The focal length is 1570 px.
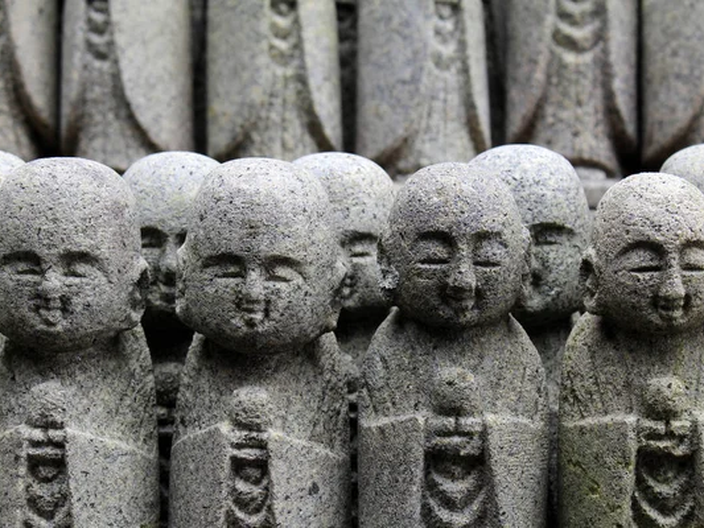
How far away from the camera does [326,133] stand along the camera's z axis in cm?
634

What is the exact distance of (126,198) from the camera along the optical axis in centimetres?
464

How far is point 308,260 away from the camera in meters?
4.49

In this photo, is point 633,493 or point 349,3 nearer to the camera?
point 633,493

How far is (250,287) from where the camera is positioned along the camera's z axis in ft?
14.5

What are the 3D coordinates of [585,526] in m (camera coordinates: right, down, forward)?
(0.67, 0.75, 4.51)

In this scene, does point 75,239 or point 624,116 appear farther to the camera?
point 624,116

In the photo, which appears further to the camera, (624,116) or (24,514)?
(624,116)

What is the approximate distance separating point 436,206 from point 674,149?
87.1 inches

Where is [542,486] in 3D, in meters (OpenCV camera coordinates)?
(0.56, 0.65, 4.60)

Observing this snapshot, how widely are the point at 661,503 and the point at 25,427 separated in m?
1.83

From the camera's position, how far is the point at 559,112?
642cm

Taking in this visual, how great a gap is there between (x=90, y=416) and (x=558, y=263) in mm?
1583

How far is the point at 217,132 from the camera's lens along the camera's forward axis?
249 inches

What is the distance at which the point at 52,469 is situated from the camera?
4561 millimetres

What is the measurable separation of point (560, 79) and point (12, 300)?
278 centimetres

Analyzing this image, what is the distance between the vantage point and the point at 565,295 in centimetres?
513

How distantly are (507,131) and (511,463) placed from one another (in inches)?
91.1

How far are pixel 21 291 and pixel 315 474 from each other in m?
1.00

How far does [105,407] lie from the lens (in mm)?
4658

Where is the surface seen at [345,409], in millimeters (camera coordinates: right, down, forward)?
(-20, 442, 4770)
